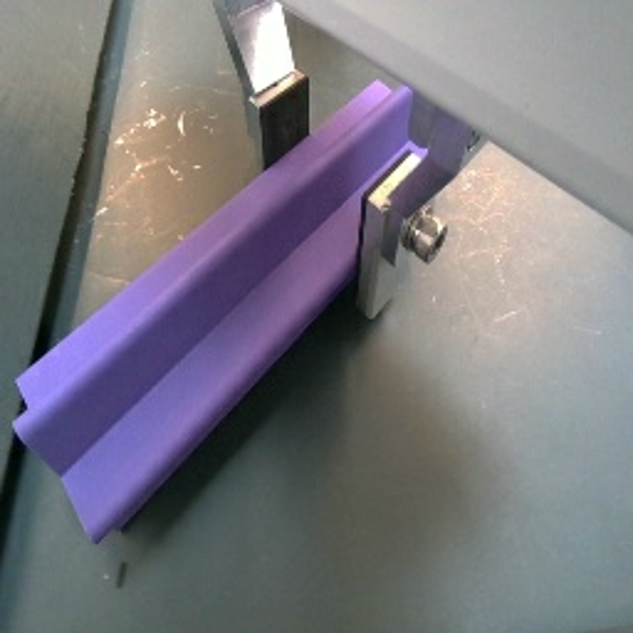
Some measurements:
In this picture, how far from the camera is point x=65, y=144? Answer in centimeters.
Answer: The depth is 16.2 centimeters.
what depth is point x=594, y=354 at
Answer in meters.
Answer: Looks like 0.141 meters.
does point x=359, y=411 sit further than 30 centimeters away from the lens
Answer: no
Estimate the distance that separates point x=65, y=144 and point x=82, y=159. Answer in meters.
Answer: My estimate is 0.015 meters.
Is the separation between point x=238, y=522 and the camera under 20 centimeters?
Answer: yes
